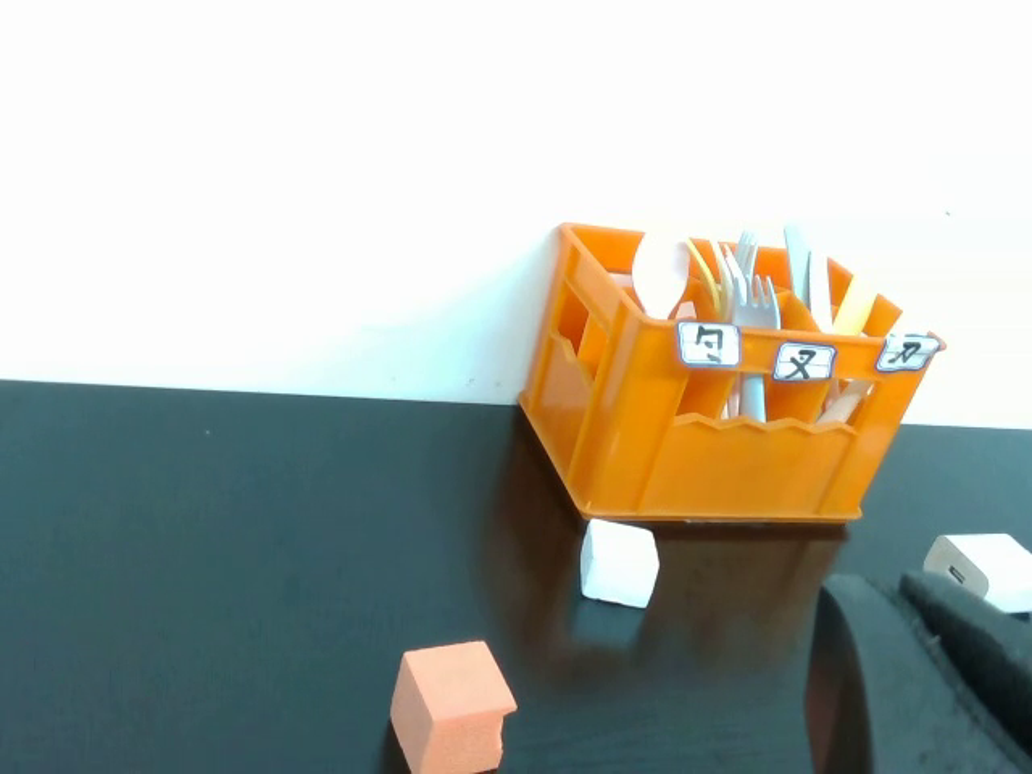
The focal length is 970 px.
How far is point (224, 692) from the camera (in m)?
0.41
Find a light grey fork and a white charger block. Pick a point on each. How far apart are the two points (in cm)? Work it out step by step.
Light grey fork: pixel (753, 310), depth ≈ 56.0 cm
White charger block: pixel (618, 552), depth ≈ 50.8 cm
Difference in the image plane ≈ 15.5 cm
Depth difference = 56.0 − 50.8 = 5.2 cm
Distance = √(difference in the image plane² + depth difference²) = √(15.5² + 5.2²) = 16.3 cm
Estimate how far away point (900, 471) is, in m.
0.73
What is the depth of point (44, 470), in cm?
50.2
